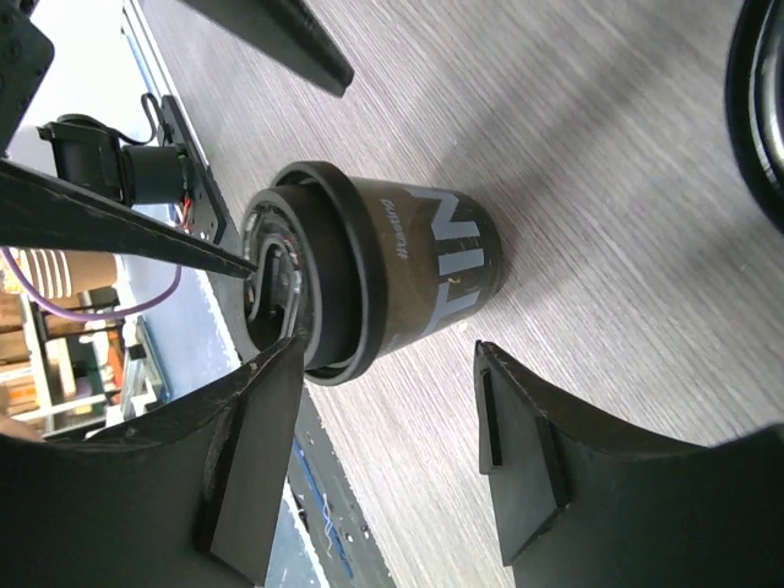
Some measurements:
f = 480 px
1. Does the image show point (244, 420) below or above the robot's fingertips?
In the image, point (244, 420) is below the robot's fingertips.
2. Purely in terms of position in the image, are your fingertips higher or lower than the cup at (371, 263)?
The fingertips are lower in the image.
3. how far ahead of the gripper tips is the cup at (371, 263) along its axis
Approximately 1.1 inches.
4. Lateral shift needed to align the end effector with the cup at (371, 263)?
0.2 inches to the left, approximately.
